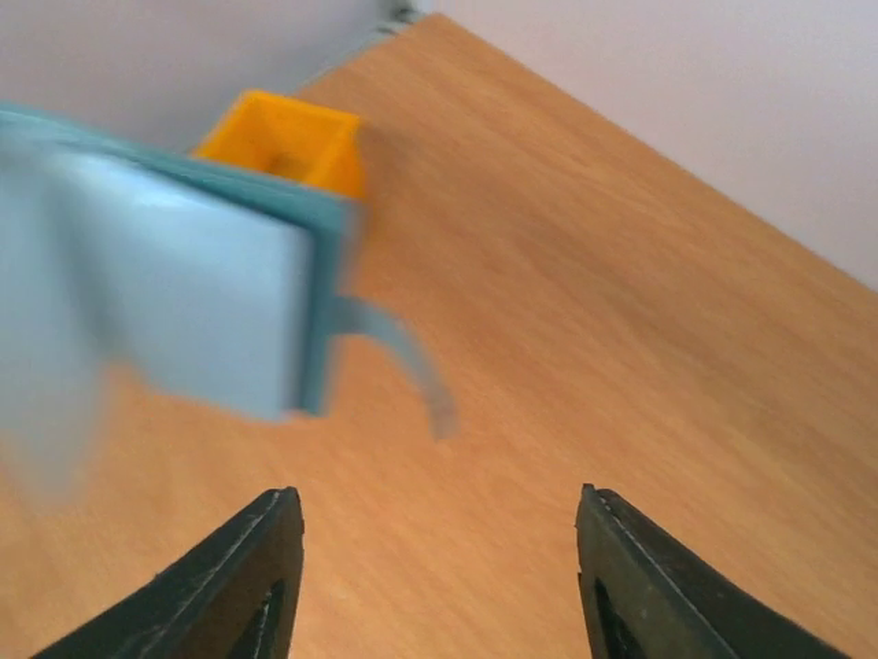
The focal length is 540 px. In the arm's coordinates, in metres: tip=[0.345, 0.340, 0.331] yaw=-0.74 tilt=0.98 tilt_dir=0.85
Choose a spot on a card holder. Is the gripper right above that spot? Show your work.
Card holder: pixel (179, 288)
Where the gripper would land: (450, 606)
Offset right in the picture ~ -0.078 m
Offset up in the picture ~ 0.071 m
Picture right, in the arm's axes = (cos(yaw), sin(yaw)) = (cos(-0.74), sin(-0.74)) = (0.738, -0.674)
Picture up, in the arm's axes = (-sin(yaw), cos(yaw)) = (0.674, 0.738)
Move = offset right * picture right + offset up * picture up = -0.078 * (0.738, -0.674) + 0.071 * (0.674, 0.738) = (-0.010, 0.105) m
Target = tip + move = (0.345, 0.340) + (-0.010, 0.105) = (0.335, 0.445) m
Length of the move = sqrt((-0.010)**2 + 0.105**2) = 0.105 m
Lined up (within 0.02 m)? 0.105 >= 0.02, so no
